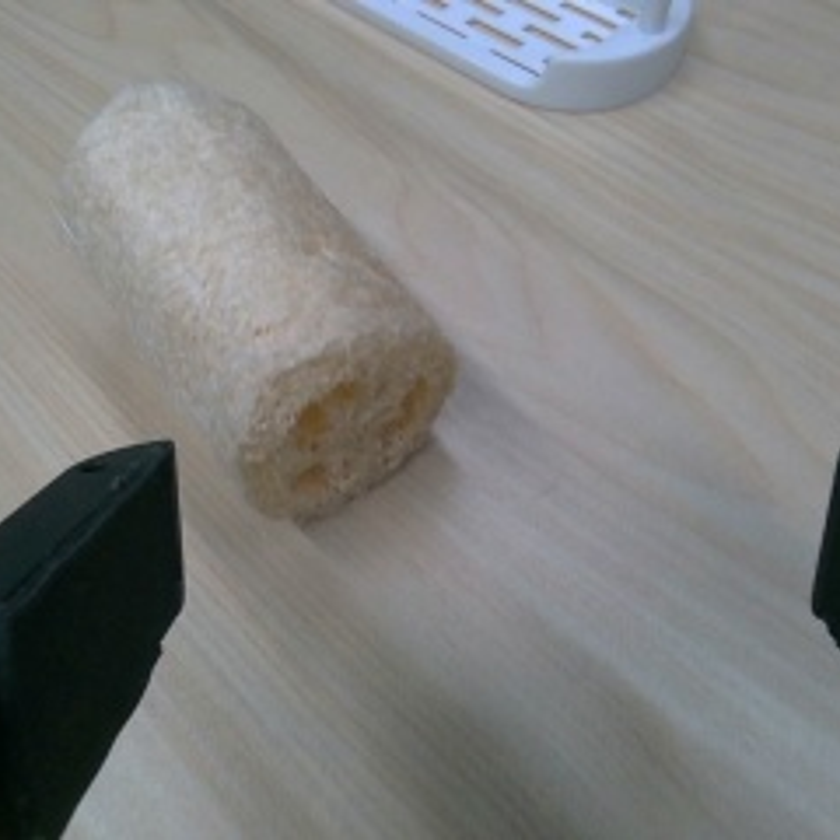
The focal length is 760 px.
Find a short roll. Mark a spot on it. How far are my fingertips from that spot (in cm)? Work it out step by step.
Where the fingertips would meet: at (482, 464), depth ≈ 11.2 cm
Short roll: at (253, 358), depth ≈ 12.0 cm
Ahead = object depth - fingertip depth = 12.0 - 11.2 = 0.8 cm
Right of the fingertips ≈ -3.5 cm
Down from the fingertips ≈ -1.6 cm
Total distance = √(ahead² + right² + down²) = √(0.8² + (-3.5)² + (-1.6)²) = 3.9 cm
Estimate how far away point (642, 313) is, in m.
0.180
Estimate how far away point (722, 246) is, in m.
0.191
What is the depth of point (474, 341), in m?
0.178
